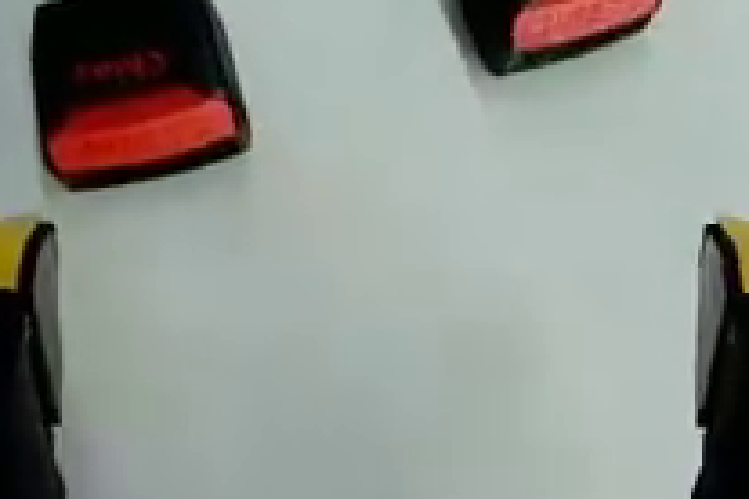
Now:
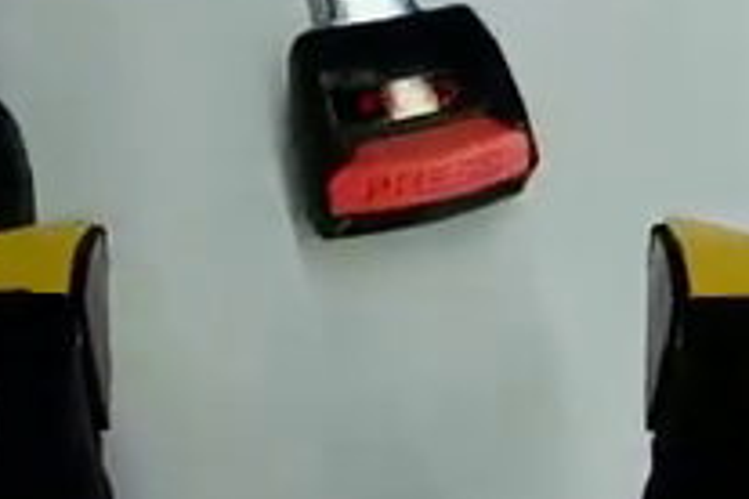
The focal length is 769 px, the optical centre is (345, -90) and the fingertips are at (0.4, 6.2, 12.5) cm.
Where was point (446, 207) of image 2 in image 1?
[599, 39]
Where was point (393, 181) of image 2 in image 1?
[561, 18]
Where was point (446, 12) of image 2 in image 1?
out of view
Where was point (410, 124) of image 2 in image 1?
out of view
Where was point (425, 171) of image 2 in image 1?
[585, 8]
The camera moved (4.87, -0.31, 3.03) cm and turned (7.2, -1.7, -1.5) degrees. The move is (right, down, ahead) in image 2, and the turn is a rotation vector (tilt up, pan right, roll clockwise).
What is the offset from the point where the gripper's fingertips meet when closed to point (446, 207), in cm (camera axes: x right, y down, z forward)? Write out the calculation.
Same point in image 1: (599, 39)
Lens distortion: large, but it has little effect on this depth
Without the rotation = (599, 39) rotated by (-7.2, 1.7, 1.5) degrees = (628, 150)
Disparity in x = 628 − 446 = 182 px
Pixels from centre = 628 − 345 = 283 px
Depth = (focal length × move right − pixels from centre × move ahead) / disparity = (769 × 4.87 − 283 × 3.03) / 182 = (3745.03 − 857.49) / 182 = 2887.54 / 182 = 15.9 cm
Right of the camera ≈ 2.2 cm
Down from the camera ≈ 6.5 cm
Offset = (right, down, depth) − fingertips = (2.2, 6.5, 15.9) − (0.4, 6.2, 12.5) = (1.8, 0.3, 3.4) cm
Between the fingers? no
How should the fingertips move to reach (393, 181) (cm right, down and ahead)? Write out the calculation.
Same point in image 1: (561, 18)
Lens distortion: small
Without the rotation = (561, 18) rotated by (-7.2, 1.7, 1.5) degrees = (588, 127)
Disparity in x = 588 − 393 = 195 px
Pixels from centre = 588 − 345 = 243 px
Depth = (focal length × move right − pixels from centre × move ahead) / disparity = (769 × 4.87 − 243 × 3.03) / 195 = (3745.03 − 736.29) / 195 = 3008.74 / 195 = 15.4 cm
Right of the camera ≈ 1.0 cm
Down from the camera ≈ 5.7 cm
Offset = (right, down, depth) − fingertips = (1.0, 5.7, 15.4) − (0.4, 6.2, 12.5) = (0.6, -0.5, 2.9) cm
Between the fingers? no
